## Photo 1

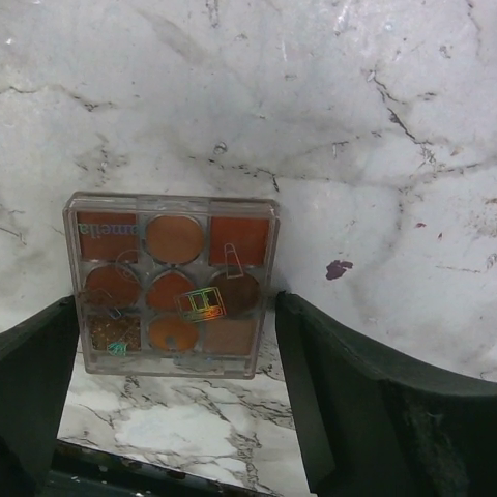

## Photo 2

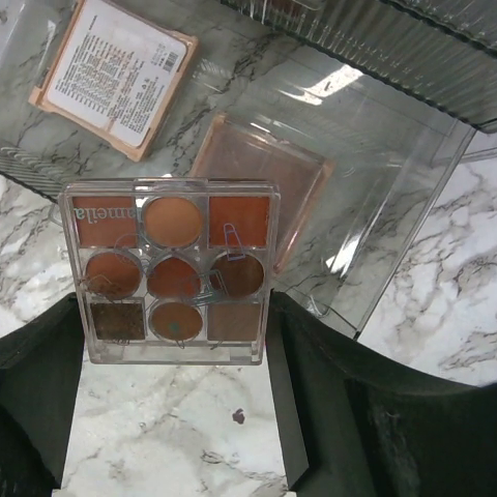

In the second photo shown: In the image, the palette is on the left.
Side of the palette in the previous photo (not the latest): left.
